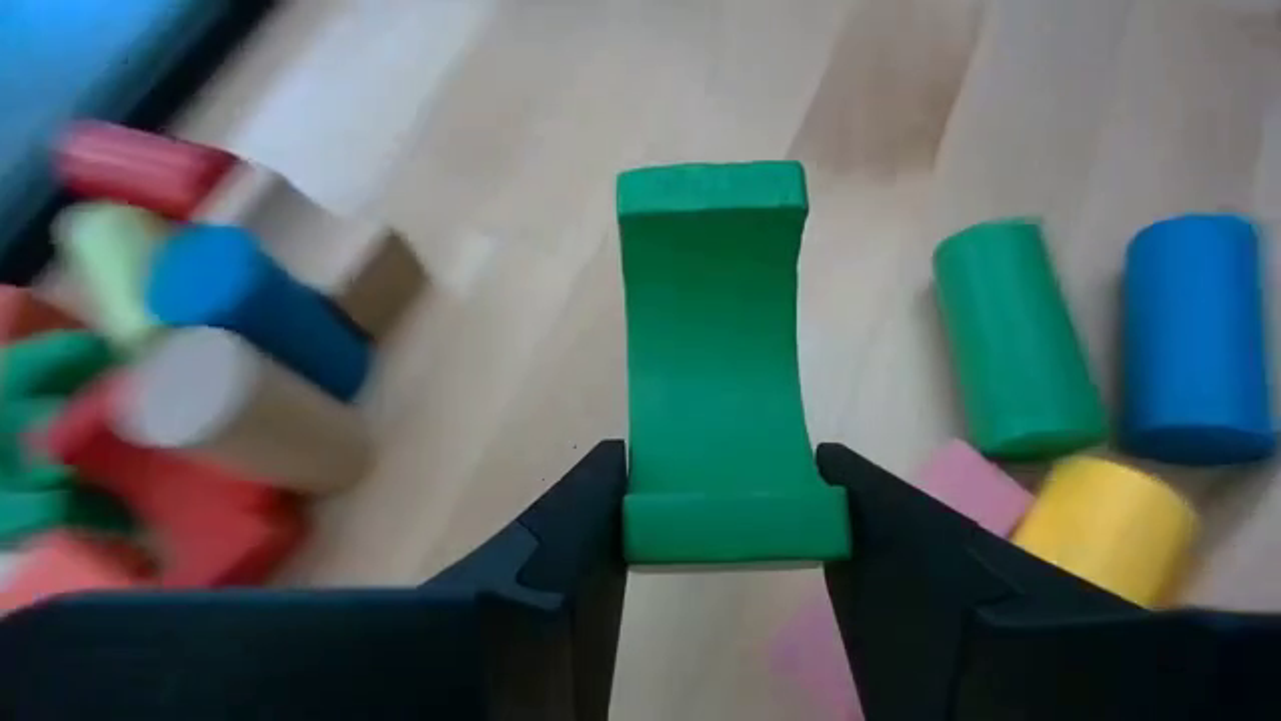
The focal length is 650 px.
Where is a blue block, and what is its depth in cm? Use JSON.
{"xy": [221, 287], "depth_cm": 15.4}
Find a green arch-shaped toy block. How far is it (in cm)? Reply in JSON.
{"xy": [731, 501], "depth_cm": 8.3}
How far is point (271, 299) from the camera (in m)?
0.17
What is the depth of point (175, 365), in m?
0.15
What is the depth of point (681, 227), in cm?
9.4
